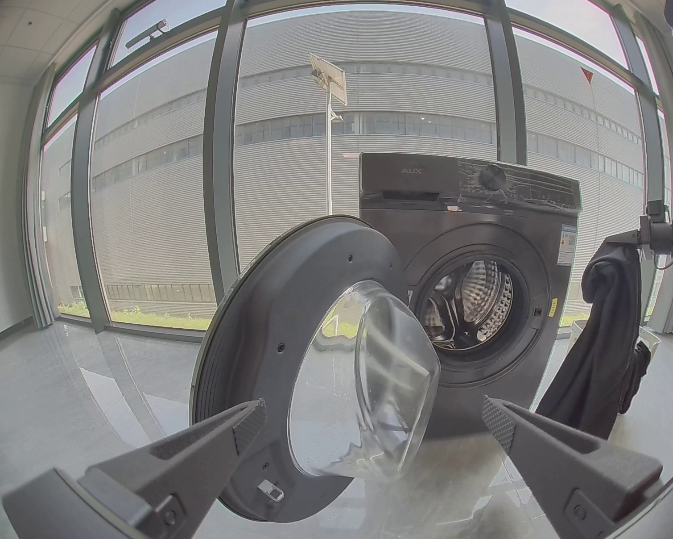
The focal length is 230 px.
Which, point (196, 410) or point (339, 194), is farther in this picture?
point (339, 194)

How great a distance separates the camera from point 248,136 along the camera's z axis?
3.793 feet

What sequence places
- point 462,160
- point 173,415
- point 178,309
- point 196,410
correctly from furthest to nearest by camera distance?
point 178,309
point 173,415
point 462,160
point 196,410

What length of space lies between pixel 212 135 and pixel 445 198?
1160 millimetres

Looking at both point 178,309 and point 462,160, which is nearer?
point 462,160

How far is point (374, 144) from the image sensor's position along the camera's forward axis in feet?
3.475

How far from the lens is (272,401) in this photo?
186 millimetres

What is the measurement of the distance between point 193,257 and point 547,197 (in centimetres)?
158.3

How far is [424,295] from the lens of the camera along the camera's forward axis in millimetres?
523

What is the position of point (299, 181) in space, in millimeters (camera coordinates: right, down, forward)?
(-198, -453, 1164)

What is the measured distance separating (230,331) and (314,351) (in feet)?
0.294

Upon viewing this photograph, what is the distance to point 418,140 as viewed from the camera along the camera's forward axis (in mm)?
1022

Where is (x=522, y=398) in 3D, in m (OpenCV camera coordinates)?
(0.609, 0.426, 0.544)

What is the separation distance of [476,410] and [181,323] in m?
1.733

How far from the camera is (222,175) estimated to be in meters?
1.135

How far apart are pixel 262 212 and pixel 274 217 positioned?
2.76 inches

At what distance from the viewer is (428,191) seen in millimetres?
461

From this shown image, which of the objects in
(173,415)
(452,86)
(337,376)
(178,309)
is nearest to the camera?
(337,376)

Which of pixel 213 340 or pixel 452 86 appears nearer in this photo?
pixel 213 340

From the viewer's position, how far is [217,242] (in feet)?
3.763

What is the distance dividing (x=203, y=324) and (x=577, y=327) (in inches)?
77.65

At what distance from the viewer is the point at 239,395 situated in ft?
0.553

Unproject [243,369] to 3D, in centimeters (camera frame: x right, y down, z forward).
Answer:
(-7.7, 7.9, 17.3)
